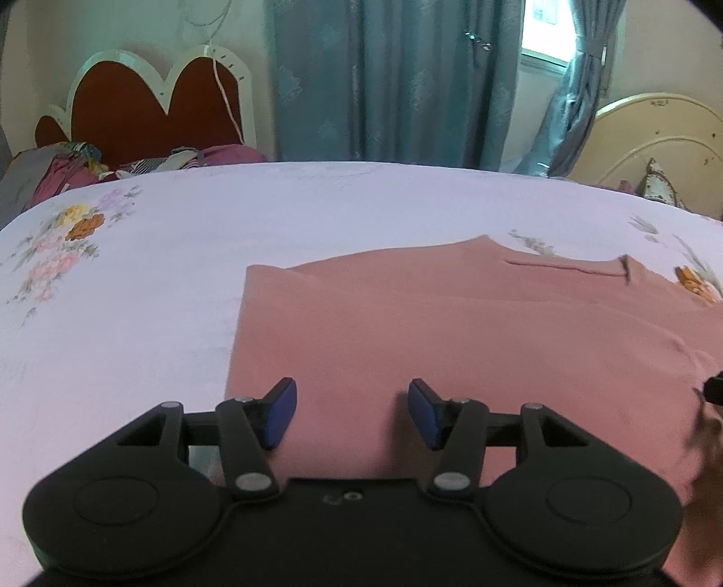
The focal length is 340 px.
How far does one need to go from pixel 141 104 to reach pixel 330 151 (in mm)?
860

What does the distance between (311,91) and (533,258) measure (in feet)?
3.420

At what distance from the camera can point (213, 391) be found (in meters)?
0.173

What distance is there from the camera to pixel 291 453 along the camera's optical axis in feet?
0.463

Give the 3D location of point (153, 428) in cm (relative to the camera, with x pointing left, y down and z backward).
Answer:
(6.0, 3.7, -8.2)

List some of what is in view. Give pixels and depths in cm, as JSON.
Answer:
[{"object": "pink shirt", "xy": [452, 330], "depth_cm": 19.8}, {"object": "red heart-shaped headboard", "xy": [149, 109], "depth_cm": 102.8}, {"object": "bed", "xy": [136, 271], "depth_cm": 25.2}]

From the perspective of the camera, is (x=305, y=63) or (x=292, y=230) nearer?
(x=292, y=230)

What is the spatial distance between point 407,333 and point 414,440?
0.067 metres

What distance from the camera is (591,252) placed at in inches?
10.86

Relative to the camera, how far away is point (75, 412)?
0.151 metres

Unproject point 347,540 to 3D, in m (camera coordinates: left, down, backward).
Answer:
(0.001, 0.039, -0.046)

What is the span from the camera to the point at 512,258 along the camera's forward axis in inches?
10.21

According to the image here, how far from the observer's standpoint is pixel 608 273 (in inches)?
9.86

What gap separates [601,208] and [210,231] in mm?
471

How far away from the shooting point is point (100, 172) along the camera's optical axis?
3.550 ft

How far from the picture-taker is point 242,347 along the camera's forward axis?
0.612 feet

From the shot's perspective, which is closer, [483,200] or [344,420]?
[344,420]

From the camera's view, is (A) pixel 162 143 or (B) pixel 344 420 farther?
(A) pixel 162 143
